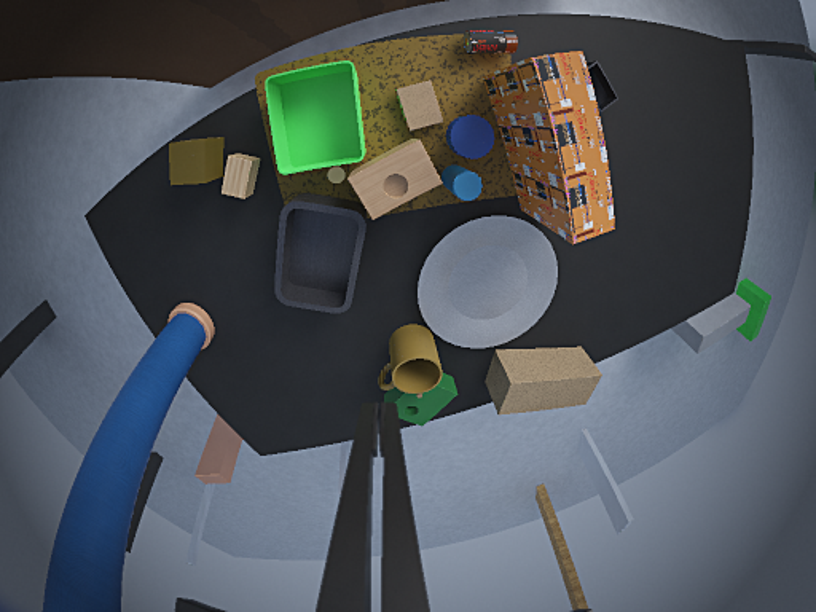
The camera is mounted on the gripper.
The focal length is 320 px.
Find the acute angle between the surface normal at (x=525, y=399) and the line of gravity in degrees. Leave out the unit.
0
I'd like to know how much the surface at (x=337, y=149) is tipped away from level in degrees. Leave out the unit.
0
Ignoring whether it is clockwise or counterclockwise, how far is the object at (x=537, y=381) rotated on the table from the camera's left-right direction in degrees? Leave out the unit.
5
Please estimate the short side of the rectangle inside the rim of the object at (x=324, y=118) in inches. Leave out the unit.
3.8
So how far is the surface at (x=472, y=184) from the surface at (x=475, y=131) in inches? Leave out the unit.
3.0
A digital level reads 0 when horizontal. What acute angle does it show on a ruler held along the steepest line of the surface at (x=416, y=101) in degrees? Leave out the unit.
0
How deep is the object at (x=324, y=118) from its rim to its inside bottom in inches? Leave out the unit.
2.1
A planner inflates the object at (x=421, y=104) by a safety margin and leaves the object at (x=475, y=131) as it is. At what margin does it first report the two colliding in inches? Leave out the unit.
0.4
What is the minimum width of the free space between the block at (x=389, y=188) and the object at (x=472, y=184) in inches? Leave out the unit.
0.5
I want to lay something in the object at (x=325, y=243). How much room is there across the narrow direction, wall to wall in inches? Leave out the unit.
3.6
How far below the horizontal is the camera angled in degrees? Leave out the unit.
58
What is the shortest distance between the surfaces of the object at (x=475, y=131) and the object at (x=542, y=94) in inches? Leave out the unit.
0.7
